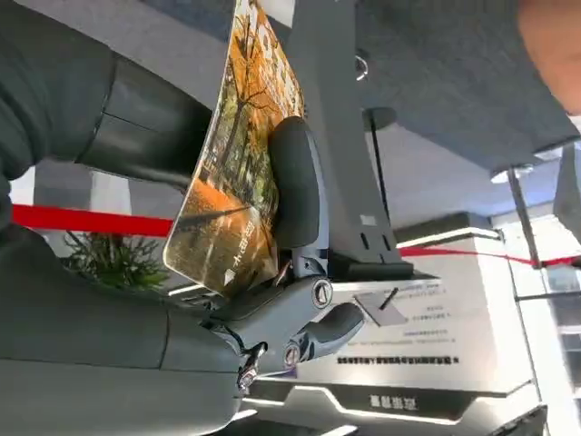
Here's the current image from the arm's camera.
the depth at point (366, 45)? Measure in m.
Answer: 1.7
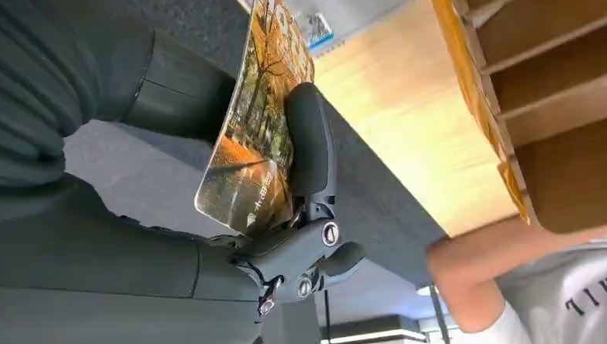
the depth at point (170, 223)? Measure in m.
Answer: 2.2
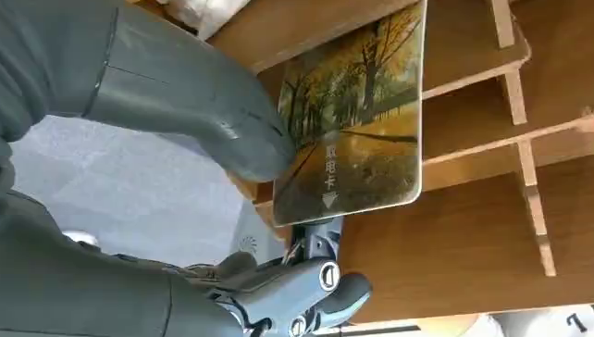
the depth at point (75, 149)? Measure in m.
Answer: 1.8
